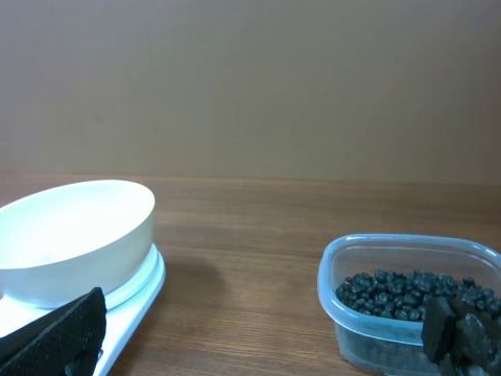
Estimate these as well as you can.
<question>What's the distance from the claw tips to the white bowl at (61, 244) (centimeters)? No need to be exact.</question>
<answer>38 cm</answer>
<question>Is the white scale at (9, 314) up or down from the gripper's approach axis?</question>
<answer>down</answer>
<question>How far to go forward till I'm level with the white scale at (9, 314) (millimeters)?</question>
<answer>169 mm</answer>
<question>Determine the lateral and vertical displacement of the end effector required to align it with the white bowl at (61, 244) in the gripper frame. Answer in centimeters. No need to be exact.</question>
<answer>left 24 cm, then down 15 cm</answer>
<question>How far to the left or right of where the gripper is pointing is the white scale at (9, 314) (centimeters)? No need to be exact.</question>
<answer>left 25 cm</answer>
